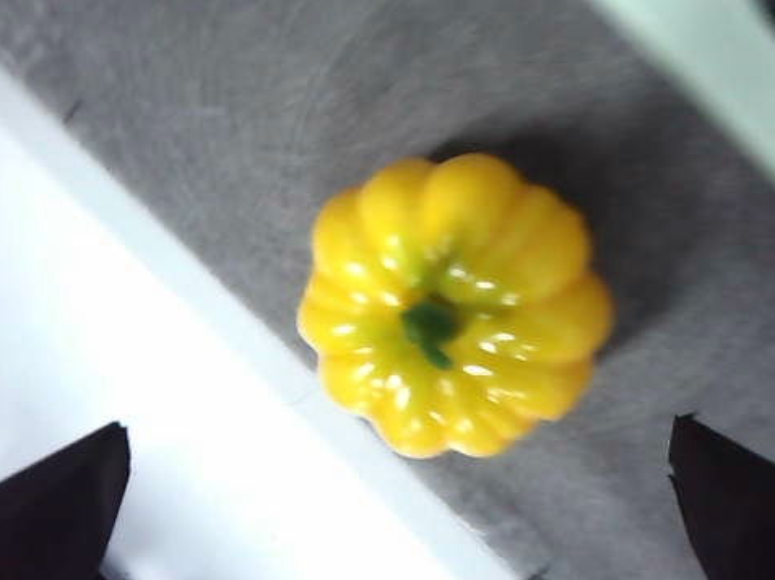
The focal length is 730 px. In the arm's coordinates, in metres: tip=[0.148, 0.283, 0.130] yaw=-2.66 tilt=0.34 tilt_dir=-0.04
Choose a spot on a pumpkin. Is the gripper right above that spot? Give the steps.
Pumpkin: pixel (455, 307)
Where the gripper would land: (471, 343)
Gap right in the picture ≈ -0.004 m
Gap up in the picture ≈ 0.009 m
Picture right, in the arm's axes = (cos(yaw), sin(yaw)) = (cos(-2.66), sin(-2.66)) = (-0.886, -0.463)
Picture up, in the arm's axes = (-sin(yaw), cos(yaw)) = (0.463, -0.886)
Move = gap right * picture right + gap up * picture up = -0.004 * (-0.886, -0.463) + 0.009 * (0.463, -0.886) = (0.008, -0.006) m
Target = tip + move = (0.148, 0.283) + (0.008, -0.006) = (0.156, 0.277) m
Distance to move = sqrt(0.008^2 + (-0.006)^2) = 0.010 m
Lined up (within 0.02 m)? 0.010 < 0.02, so yes
